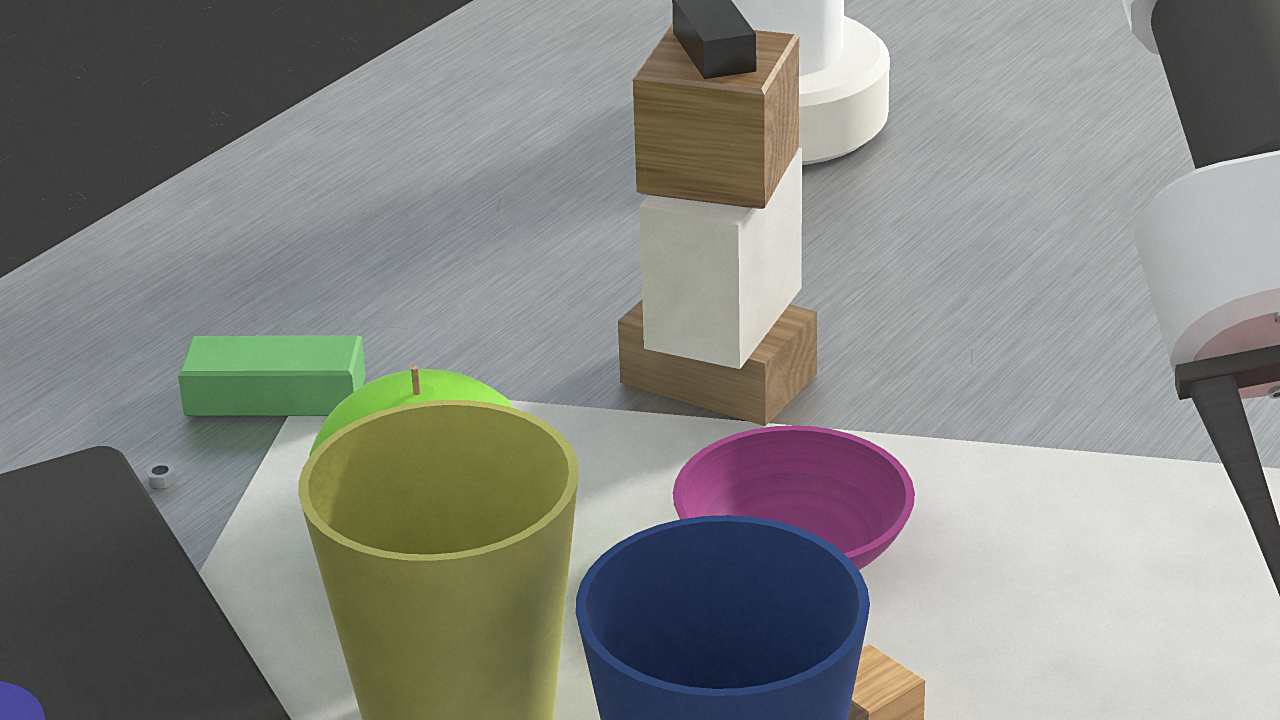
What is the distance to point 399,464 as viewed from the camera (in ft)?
2.716

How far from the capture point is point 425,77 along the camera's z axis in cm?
124.6

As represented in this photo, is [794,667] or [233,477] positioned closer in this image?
[794,667]

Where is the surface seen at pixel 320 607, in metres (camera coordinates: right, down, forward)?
(-0.110, 0.085, 0.900)

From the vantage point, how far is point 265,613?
898 millimetres

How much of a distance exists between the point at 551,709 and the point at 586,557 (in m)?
0.101

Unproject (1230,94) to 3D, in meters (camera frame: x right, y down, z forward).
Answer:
(0.171, -0.077, 0.759)

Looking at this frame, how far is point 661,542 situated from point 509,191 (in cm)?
39.3

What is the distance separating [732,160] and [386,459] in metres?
0.188

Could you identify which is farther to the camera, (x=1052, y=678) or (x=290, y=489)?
(x=290, y=489)

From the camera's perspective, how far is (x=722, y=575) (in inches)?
31.14

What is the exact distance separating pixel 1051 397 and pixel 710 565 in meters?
0.253

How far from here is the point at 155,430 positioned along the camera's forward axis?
99.7 cm

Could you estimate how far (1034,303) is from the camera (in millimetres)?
1056

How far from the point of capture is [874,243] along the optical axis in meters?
1.100

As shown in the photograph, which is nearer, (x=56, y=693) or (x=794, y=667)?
(x=794, y=667)

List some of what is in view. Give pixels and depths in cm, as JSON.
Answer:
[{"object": "block", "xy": [715, 37], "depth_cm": 92.0}, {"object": "cube", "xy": [716, 124], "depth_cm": 92.9}]

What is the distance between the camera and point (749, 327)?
968 mm
